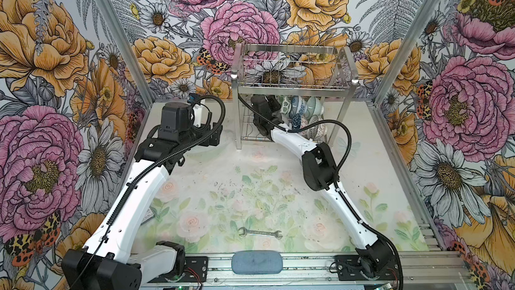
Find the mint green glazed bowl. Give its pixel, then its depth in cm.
(314, 106), 105.1 cm
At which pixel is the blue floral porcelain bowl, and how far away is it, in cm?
(302, 103), 105.3 cm
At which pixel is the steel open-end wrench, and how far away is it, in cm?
(245, 231), 82.3 cm
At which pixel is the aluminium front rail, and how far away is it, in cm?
(419, 268), 78.3 cm
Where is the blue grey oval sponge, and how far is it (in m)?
(243, 262), 0.745 m
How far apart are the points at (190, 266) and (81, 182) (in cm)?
44.3
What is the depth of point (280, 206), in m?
0.887
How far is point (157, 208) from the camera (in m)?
0.873
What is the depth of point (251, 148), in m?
1.046
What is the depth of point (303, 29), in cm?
98.5
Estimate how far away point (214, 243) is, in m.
0.803
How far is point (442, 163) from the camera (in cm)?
86.1
